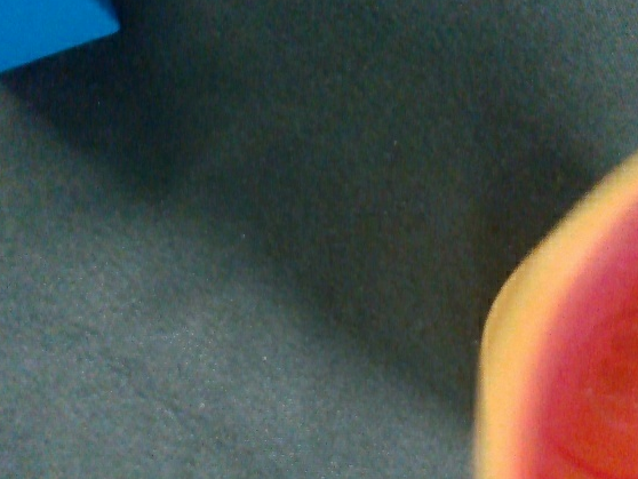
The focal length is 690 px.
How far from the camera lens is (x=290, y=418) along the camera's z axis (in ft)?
0.513

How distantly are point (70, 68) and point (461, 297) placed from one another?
10.2 cm

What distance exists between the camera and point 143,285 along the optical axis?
0.520 feet

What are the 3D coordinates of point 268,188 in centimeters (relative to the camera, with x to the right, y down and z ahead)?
(-1.2, -1.2, 15.8)

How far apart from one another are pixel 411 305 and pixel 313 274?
23 millimetres

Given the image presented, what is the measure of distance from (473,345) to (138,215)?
81mm

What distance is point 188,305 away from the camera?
158mm

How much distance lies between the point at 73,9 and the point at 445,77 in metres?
0.079

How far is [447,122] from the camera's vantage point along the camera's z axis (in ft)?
0.512

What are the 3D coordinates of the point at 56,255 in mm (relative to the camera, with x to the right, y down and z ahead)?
(-59, 4, 160)

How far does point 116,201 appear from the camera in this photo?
15.9 centimetres

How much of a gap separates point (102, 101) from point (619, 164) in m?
0.116

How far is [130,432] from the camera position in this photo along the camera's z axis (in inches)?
6.23

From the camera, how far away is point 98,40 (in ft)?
0.525

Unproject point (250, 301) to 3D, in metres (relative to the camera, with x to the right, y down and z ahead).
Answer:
(-0.015, 0.014, 0.157)

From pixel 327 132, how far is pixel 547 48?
0.170 ft

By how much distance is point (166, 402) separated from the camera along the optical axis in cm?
15.8

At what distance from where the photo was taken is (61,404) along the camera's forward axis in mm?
159
